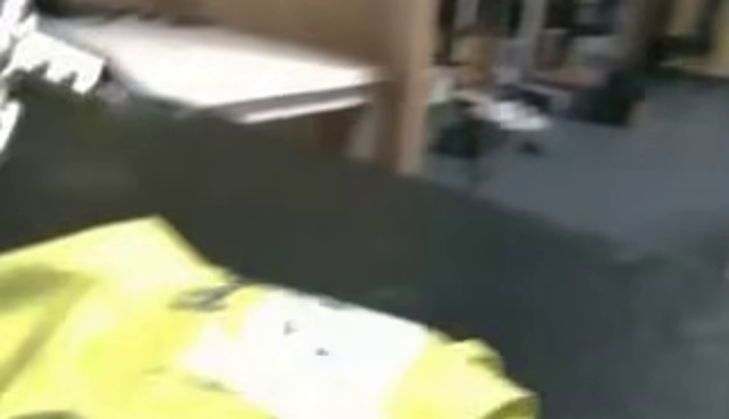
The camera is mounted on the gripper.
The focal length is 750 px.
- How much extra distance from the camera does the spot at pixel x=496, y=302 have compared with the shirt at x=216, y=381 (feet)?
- About 0.7 feet.
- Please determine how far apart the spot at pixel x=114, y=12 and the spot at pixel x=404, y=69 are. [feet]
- About 2.7 feet.
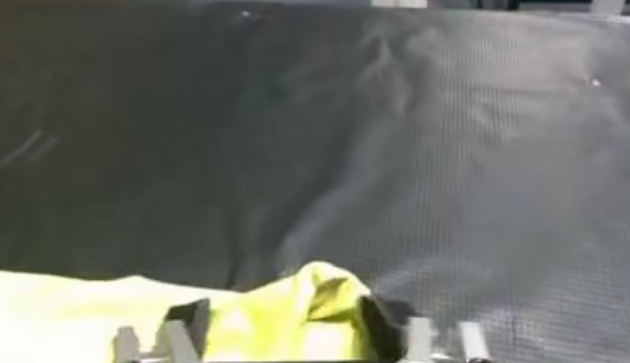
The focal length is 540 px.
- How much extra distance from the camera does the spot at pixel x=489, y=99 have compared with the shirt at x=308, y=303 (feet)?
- About 0.4 feet.
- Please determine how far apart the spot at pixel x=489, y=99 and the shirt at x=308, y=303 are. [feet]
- About 0.6 feet.
